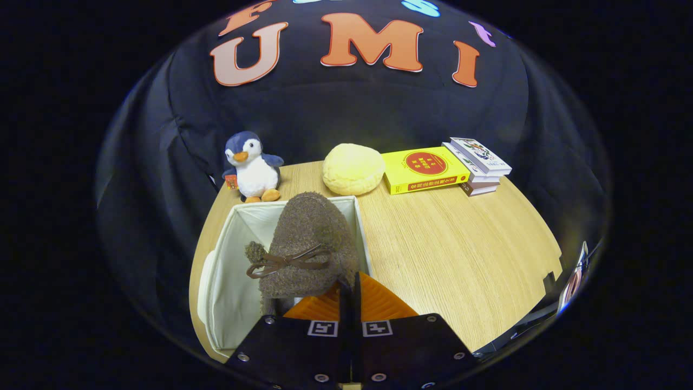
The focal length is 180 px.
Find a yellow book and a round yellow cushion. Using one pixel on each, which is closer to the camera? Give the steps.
Yellow book: pixel (425, 169), depth: about 49.4 cm
Round yellow cushion: pixel (353, 168), depth: about 41.7 cm
Depths: 41.7 < 49.4
Closer: round yellow cushion
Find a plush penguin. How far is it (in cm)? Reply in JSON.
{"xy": [252, 168], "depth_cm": 40.8}
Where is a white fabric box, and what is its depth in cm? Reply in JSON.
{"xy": [227, 271], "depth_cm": 17.9}
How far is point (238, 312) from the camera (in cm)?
16.1
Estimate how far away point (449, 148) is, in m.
0.596
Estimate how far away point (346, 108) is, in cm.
56.4
